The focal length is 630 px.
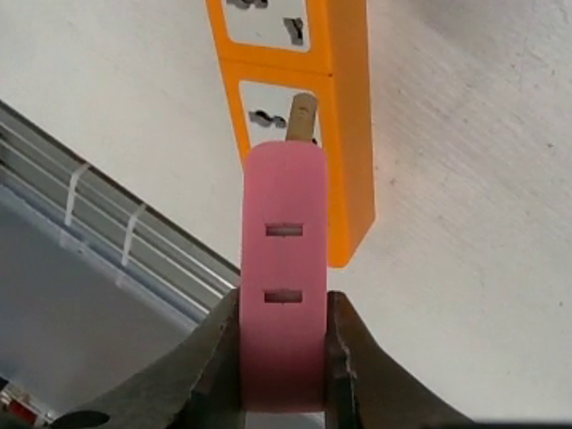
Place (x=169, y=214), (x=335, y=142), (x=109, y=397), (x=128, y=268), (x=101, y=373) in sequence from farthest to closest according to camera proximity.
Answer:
(x=101, y=373) → (x=128, y=268) → (x=169, y=214) → (x=335, y=142) → (x=109, y=397)

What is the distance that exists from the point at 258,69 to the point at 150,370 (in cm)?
16.2

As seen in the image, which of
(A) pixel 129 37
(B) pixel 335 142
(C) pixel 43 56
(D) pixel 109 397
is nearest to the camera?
(D) pixel 109 397

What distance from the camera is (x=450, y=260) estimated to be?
0.977 feet

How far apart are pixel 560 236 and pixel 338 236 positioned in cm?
9.4

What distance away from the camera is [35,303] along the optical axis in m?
0.591

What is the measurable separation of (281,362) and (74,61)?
10.29 inches

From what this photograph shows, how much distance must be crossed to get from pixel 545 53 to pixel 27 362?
691 millimetres

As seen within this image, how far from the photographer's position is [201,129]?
1.056 ft

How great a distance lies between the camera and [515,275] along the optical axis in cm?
28.3

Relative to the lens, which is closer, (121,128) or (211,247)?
(121,128)

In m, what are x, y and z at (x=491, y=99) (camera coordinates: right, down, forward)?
(0.077, -0.043, 0.232)

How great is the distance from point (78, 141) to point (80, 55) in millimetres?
68

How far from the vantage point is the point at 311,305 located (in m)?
0.123

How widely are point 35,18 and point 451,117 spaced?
0.219m

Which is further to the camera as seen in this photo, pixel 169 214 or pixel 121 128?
pixel 169 214

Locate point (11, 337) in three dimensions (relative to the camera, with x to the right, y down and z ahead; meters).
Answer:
(-0.303, 0.136, 0.698)

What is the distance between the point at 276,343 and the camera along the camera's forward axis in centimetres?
12.3

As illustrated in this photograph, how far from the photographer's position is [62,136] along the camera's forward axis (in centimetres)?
38.5

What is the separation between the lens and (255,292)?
12.4 centimetres

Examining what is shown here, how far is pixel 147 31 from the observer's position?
0.966 feet

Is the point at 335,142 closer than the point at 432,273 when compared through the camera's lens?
Yes

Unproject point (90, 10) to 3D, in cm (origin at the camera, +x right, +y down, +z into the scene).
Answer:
(-9.3, -9.7, 30.4)
